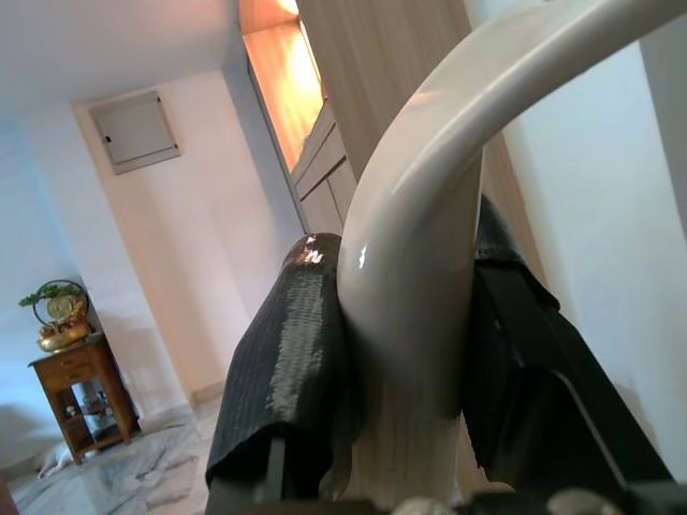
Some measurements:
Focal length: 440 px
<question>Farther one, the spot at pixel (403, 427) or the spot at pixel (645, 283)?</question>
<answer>the spot at pixel (645, 283)</answer>
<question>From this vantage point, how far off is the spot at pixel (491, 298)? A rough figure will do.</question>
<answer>about 0.07 meters</answer>
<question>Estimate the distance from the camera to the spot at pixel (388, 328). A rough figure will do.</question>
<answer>about 0.07 meters</answer>
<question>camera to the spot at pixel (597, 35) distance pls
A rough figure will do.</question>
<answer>about 0.08 meters</answer>
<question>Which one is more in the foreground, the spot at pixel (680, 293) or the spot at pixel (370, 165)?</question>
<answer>the spot at pixel (370, 165)</answer>
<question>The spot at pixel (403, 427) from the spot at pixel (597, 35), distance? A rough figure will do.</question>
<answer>about 0.08 meters</answer>
